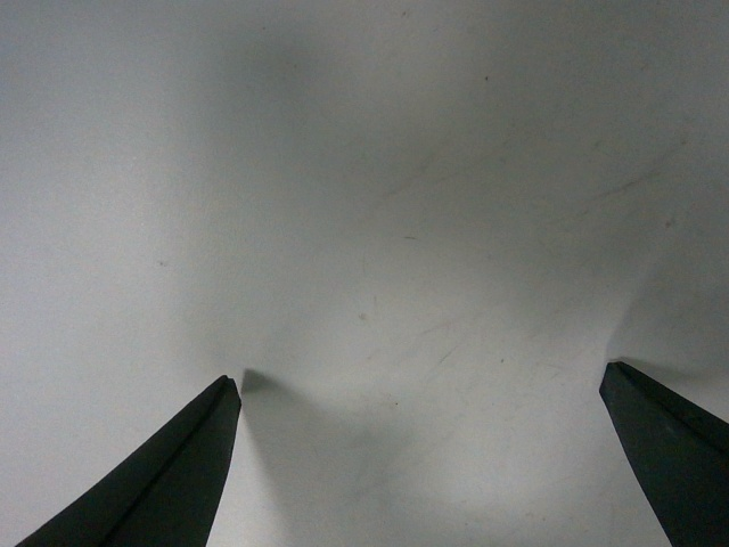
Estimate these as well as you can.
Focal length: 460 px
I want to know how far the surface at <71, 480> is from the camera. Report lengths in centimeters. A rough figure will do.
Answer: 11 cm
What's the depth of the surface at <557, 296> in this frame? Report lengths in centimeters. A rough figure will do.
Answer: 10 cm
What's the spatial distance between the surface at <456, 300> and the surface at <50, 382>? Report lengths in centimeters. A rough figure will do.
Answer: 10 cm
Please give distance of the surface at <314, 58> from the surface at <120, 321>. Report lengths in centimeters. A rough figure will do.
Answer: 7 cm
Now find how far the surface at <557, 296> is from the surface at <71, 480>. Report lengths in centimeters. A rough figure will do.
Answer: 13 cm
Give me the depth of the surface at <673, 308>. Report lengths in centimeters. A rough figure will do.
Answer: 10 cm
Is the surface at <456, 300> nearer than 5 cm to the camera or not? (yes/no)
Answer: no
